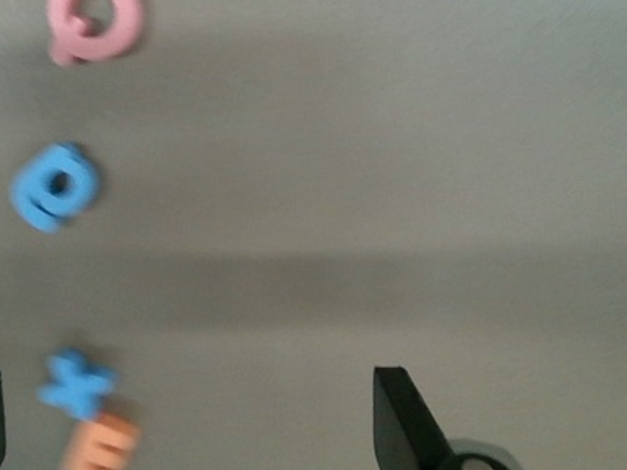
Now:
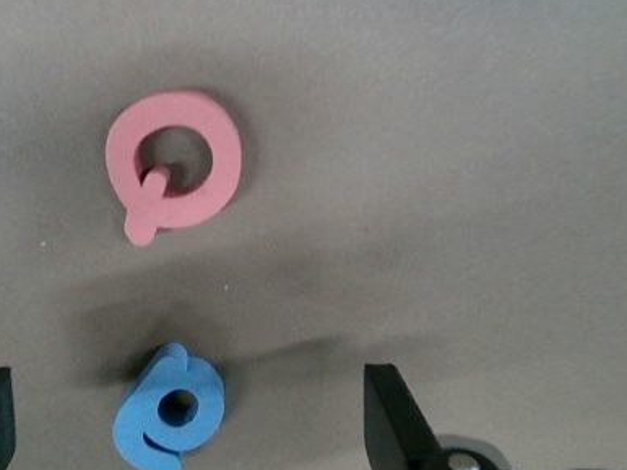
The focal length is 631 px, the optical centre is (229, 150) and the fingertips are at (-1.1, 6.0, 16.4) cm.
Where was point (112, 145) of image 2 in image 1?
out of view
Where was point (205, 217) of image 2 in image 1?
[102, 55]
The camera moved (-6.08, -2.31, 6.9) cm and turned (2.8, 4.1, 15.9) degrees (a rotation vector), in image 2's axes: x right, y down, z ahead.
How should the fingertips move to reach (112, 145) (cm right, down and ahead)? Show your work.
In image 1: out of view, so can't triangulate
Depth by eye ≈ 14.8 cm
Right of the camera = (x - centre x) × depth / focal length = (112 - 229) × 14.8 / 631 = -2.7 cm
Down from the camera = (y - centre y) × depth / focal length = (145 - 150) × 14.8 / 631 = -0.1 cm
Offset = (right, down, depth) - fingertips = (-2.7, -0.1, 14.8) - (-1.1, 6.0, 16.4) = (-1.6, -6.1, -1.6) cm
Between the fingers? no
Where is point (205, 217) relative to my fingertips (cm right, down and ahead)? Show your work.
In image 1: (102, 55)
Lens distortion: small
Without the rotation = (102, 55) rotated by (-2.8, -4.1, -15.9) degrees = (38, 130)
Shift in x = 38 - 205 = -167 px
Pixels from centre = 38 - 229 = -191 px
Depth = (focal length × move right - pixels from centre × move ahead) / shift = (631 × (-6.08) - (-191) × 6.9) / (-167) = (-3836.48 - (-1317.9)) / (-167) = -2518.58 / (-167) = 15.1 cm
Right of the camera = (x - centre x) × depth / focal length = (205 - 229) × 15.1 / 631 = -0.6 cm
Down from the camera = (y - centre y) × depth / focal length = (217 - 150) × 15.1 / 631 = 1.6 cm
Offset = (right, down, depth) - fingertips = (-0.6, 1.6, 15.1) - (-1.1, 6.0, 16.4) = (0.5, -4.4, -1.3) cm
Between the fingers? no
